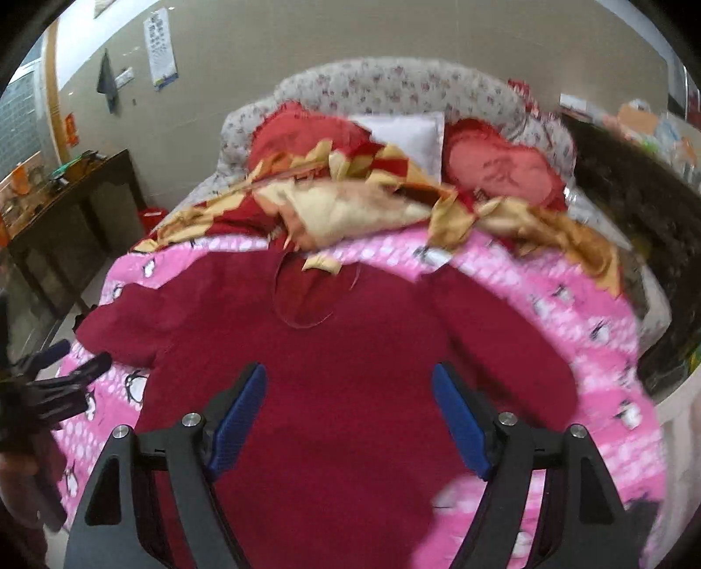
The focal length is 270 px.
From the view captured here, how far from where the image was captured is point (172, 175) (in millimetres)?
1243

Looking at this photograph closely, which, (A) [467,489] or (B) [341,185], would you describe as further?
(B) [341,185]

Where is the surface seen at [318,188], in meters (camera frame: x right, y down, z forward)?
(-0.050, -0.159, 0.381)

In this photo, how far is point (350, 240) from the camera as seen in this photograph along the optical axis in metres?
0.369

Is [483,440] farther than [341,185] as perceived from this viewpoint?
No

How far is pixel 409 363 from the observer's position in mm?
236

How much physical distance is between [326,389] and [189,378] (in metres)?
0.166

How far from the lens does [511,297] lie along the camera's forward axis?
288 millimetres

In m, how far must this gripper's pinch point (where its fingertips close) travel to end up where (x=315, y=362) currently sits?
0.135

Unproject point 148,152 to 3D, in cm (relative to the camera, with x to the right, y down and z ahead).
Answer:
(-123.9, -86.2, 112.3)

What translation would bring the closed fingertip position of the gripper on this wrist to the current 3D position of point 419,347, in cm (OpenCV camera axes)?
(6.3, 1.4, 11.4)

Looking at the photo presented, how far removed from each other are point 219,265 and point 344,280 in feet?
0.564

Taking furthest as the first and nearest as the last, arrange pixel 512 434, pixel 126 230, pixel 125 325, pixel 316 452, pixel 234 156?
pixel 126 230 > pixel 234 156 > pixel 125 325 > pixel 316 452 > pixel 512 434

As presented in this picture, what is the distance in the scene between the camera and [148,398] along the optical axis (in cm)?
24.7

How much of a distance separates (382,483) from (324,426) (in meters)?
0.073

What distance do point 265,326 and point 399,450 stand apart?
7.46 inches

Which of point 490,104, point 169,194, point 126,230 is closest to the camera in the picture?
point 490,104

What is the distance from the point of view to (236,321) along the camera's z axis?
0.972 ft

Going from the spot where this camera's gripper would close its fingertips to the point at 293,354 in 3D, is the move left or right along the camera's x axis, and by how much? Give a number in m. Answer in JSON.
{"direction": "left", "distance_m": 0.060}

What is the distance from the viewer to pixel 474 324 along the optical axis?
0.815 ft

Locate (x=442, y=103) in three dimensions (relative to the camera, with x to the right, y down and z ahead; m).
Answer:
(0.289, -0.604, 0.665)

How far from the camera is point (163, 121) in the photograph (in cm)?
99.8

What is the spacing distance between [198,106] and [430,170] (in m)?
1.207

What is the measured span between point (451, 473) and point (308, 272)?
0.864 ft

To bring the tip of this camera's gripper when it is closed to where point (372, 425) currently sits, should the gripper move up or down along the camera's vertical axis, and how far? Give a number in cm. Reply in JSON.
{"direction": "down", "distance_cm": 7.7}

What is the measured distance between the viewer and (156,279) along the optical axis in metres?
0.365

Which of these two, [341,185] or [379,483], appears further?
[341,185]
